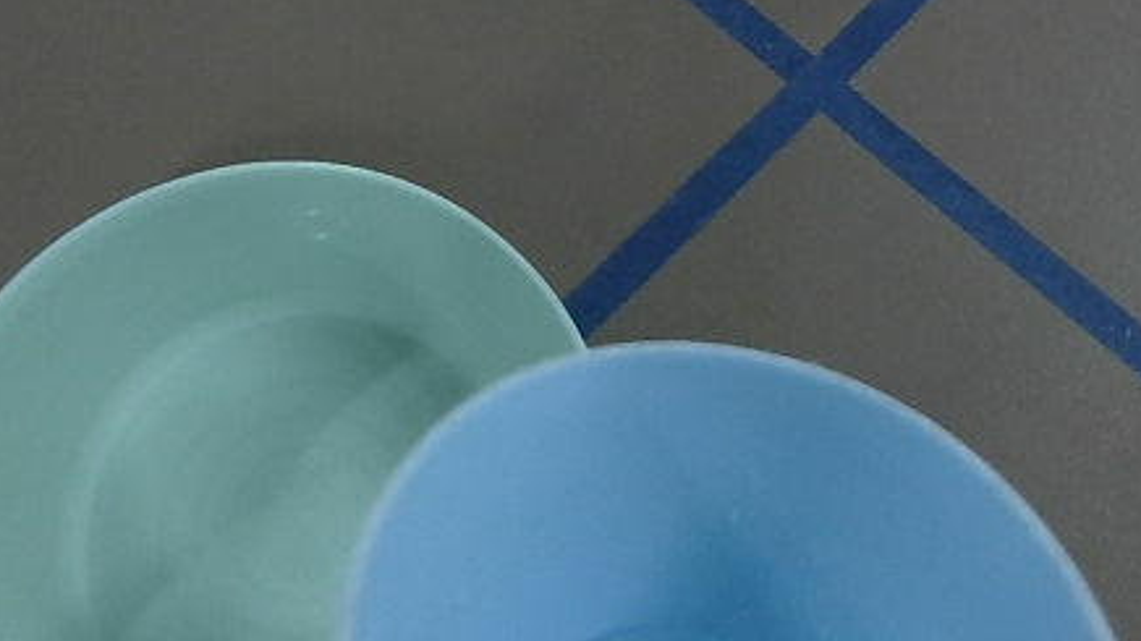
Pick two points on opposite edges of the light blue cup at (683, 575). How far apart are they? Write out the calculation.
Real size ≈ 8.8 cm
Endpoints: (357, 575), (1076, 575)
Size in pixels = 1076 − 357 = 719 px
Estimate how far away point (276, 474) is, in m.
0.24
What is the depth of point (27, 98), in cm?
28.0
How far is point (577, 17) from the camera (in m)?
0.29
